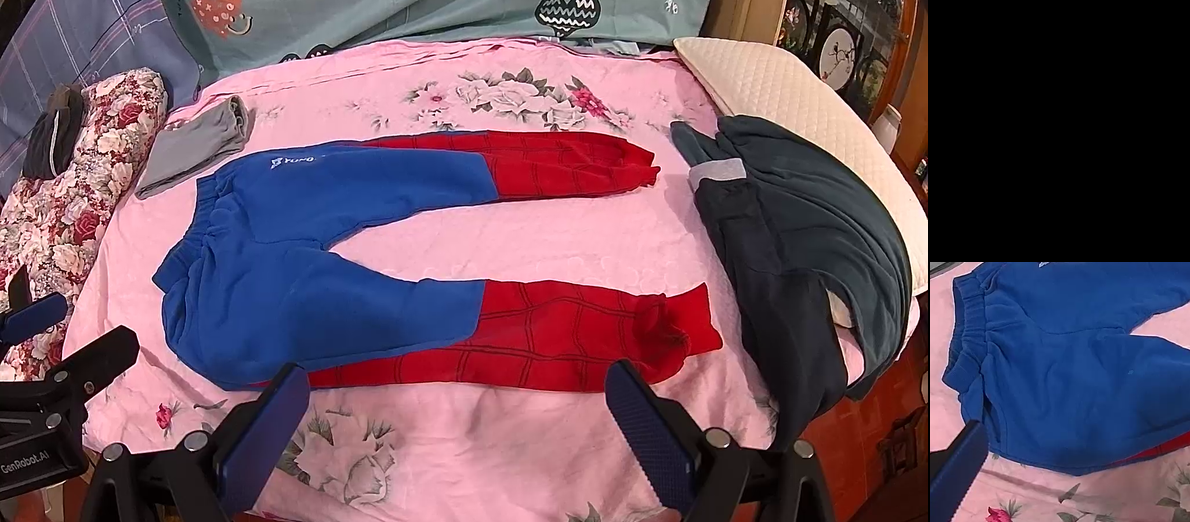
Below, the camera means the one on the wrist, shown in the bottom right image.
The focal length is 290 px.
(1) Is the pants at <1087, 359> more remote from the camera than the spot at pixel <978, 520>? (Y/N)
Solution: Y
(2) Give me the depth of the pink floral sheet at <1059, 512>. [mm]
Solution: Looks like 271 mm.
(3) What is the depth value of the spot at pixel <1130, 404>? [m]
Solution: It's about 0.298 m away.
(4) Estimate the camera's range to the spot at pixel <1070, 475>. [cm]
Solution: The camera is 28.7 cm from the spot at pixel <1070, 475>.
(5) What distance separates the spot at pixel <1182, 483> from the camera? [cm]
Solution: Looks like 26.0 cm.
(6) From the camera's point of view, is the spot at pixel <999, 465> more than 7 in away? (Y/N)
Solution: Y
